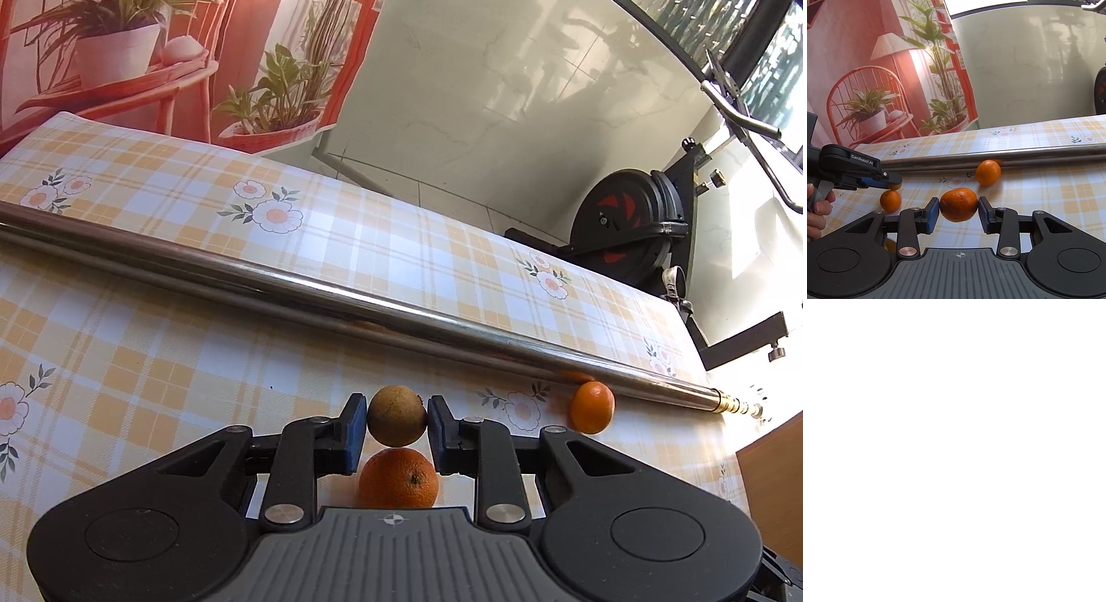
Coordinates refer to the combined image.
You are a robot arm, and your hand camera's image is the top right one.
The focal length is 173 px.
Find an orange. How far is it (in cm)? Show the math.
Position in the image: (958, 205)
Edge pixels: (956, 188), (962, 221)
Size in pixels = √((962 − 956)² + (221 − 188)²) = 34 px
Actual size ≈ 2.8 cm
Distance = focal length × actual size ÷ size in pixels = 173 × 2.8 ÷ 34 = 14.2 cm
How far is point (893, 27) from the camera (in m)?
0.64
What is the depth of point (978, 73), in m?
1.17
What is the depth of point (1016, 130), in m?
0.37
